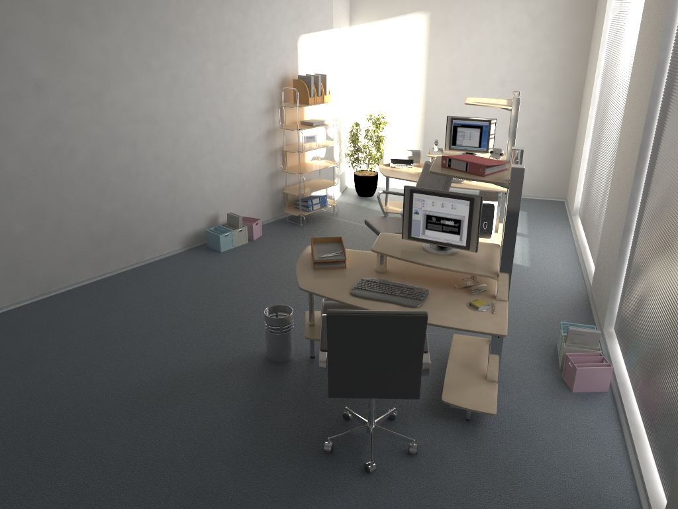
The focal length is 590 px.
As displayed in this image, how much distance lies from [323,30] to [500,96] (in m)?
2.43

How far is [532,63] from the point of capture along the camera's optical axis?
7320 millimetres

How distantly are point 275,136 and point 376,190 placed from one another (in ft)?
6.53

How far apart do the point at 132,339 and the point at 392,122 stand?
16.0 ft

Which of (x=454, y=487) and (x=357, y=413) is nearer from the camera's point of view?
(x=454, y=487)

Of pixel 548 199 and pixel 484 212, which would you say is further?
pixel 548 199

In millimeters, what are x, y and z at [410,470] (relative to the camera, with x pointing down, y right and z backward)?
(1209, 403, -3293)

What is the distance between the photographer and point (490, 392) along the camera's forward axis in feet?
12.2

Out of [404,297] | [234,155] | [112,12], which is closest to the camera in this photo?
[404,297]

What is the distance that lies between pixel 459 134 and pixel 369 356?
3.94m

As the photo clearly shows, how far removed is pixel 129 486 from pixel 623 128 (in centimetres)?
435

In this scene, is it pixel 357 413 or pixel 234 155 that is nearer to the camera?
pixel 357 413

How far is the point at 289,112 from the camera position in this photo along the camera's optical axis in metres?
6.77

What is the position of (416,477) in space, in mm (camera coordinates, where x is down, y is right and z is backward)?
(1230, 430, -3242)

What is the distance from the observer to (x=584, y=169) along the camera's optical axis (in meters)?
6.86

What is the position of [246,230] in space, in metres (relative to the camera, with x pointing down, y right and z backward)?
(-0.26, -1.00, -6.39)

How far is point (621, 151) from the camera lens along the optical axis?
4.66m

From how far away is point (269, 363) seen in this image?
4276 millimetres

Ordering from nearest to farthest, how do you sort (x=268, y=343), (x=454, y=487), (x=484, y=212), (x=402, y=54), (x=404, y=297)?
(x=454, y=487)
(x=404, y=297)
(x=268, y=343)
(x=484, y=212)
(x=402, y=54)

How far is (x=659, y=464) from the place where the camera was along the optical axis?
315 cm

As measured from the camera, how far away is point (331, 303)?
13.8 ft

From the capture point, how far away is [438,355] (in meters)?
4.37

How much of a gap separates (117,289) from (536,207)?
517 centimetres
